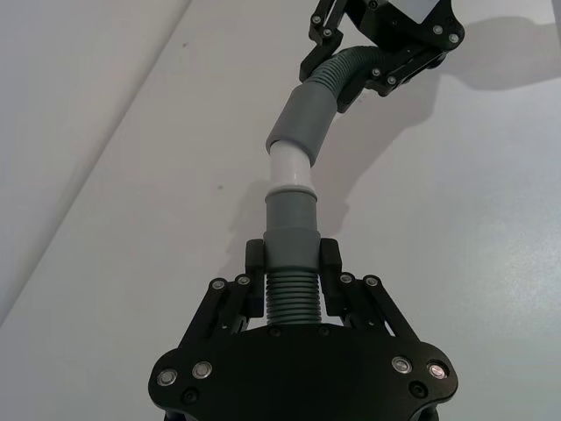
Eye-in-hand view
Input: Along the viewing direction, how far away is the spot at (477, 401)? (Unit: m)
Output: Relative to the camera, the spot at (477, 401) sits at a depth of 0.243 m.
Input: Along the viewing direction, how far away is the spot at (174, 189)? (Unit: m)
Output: Relative to the camera, the spot at (174, 189) sits at a depth of 0.372 m.
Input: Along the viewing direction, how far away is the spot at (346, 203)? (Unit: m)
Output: Relative to the camera, the spot at (346, 203) sits at a depth of 0.343 m.
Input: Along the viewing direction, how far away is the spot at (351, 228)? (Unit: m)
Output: Relative to the camera, the spot at (351, 228) sits at a depth of 0.328 m.
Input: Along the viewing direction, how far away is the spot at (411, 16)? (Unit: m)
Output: Relative to the camera, the spot at (411, 16) sits at a depth of 0.213 m.
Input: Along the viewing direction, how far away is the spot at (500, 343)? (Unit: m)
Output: Relative to the camera, the spot at (500, 343) sits at a depth of 0.264 m.
